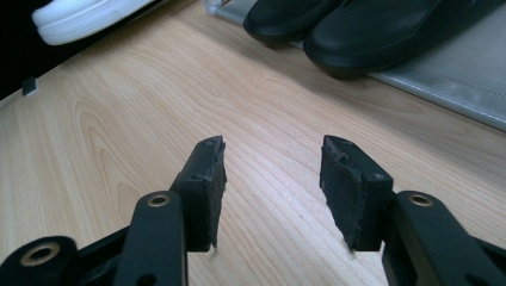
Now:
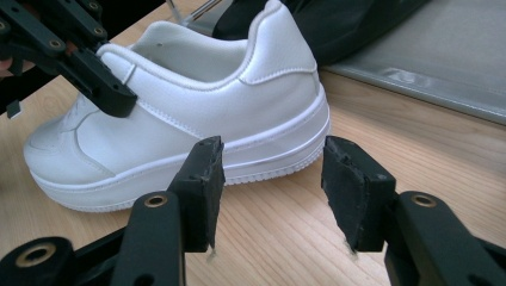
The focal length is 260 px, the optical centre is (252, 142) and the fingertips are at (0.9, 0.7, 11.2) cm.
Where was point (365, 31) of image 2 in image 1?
[426, 35]
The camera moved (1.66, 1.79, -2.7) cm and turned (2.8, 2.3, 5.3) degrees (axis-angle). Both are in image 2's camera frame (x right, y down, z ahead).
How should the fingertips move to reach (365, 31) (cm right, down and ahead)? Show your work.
Match in image 1: (426, 35)
Lens distortion: small
Corrected for the turn = (426, 35) rotated by (-2.8, -2.3, -5.3) degrees = (399, 38)
Parallax in x = 399 - 365 = 34 px
Pixels from centre = 399 - 252 = 147 px
Depth = (focal length * move right - pixels from centre * move ahead) / parallax = (260 * 1.66 - 147 * (-2.7)) / 34 = (431.6 - (-396.9)) / 34 = 828.5 / 34 = 24.4 cm
Right of the camera = (x - centre x) * depth / focal length = (365 - 252) * 24.4 / 260 = 10.6 cm
Down from the camera = (y - centre y) * depth / focal length = (31 - 142) * 24.4 / 260 = -10.4 cm
Offset = (right, down, depth) - fingertips = (10.6, -10.4, 24.4) - (0.9, 0.7, 11.2) = (9.7, -11.1, 13.2) cm
Would closing now pinch that exact spot? no
